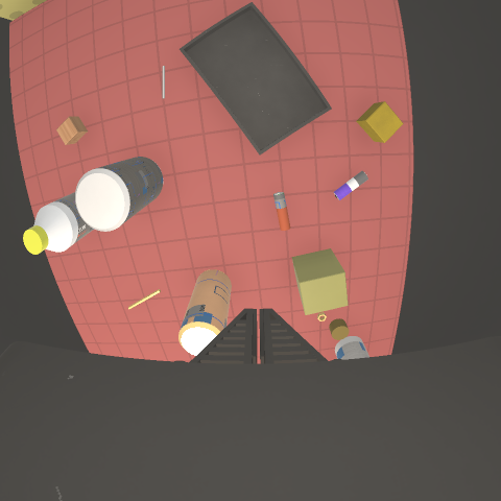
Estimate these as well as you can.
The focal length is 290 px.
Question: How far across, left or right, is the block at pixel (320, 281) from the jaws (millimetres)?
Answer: Right by 78 millimetres.

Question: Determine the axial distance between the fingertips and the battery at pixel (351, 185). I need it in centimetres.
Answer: Roughly 27.0 centimetres.

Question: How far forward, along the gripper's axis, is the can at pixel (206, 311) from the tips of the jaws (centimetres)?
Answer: Roughly 17.5 centimetres.

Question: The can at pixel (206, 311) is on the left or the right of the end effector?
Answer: Left.

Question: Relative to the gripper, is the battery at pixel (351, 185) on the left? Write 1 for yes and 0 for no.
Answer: 0

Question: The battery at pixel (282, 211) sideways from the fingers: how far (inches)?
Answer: Right by 1.3 inches.

